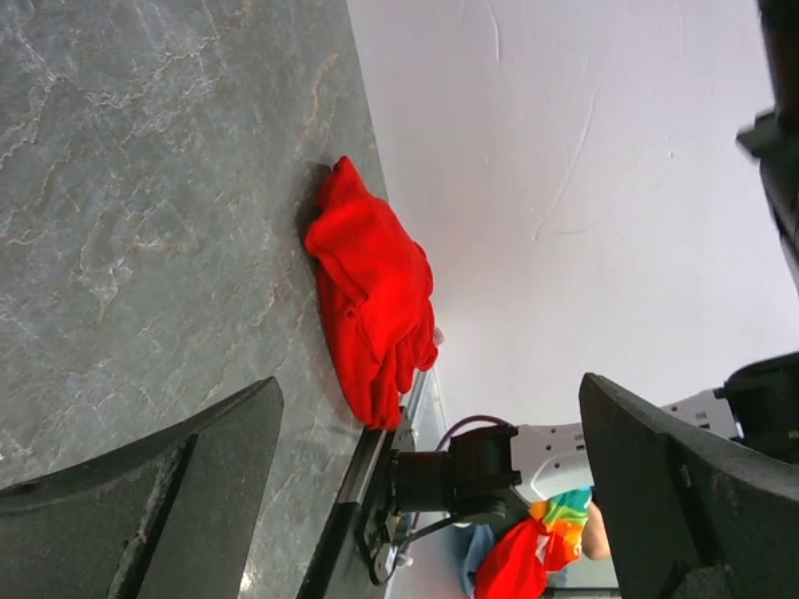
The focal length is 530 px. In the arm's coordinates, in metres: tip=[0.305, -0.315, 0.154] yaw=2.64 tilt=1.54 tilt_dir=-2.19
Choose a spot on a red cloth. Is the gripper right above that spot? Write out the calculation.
Red cloth: pixel (376, 280)
Going straight down, the gripper lands at: (24, 435)
Error right in the picture ≈ 0.200 m
Error up in the picture ≈ 0.205 m
Picture right, in the arm's axes = (cos(yaw), sin(yaw)) = (cos(2.64), sin(2.64)) = (-0.877, 0.481)
Picture up, in the arm's axes = (-sin(yaw), cos(yaw)) = (-0.481, -0.877)
Move = error right × picture right + error up × picture up = 0.200 × (-0.877, 0.481) + 0.205 × (-0.481, -0.877) = (-0.274, -0.084) m
New position = tip + move = (0.305, -0.315) + (-0.274, -0.084) = (0.031, -0.399) m
Distance to move = √((-0.274)² + (-0.084)²) = 0.287 m
Lined up (within 0.02 m)? 0.287 ≥ 0.02, so no
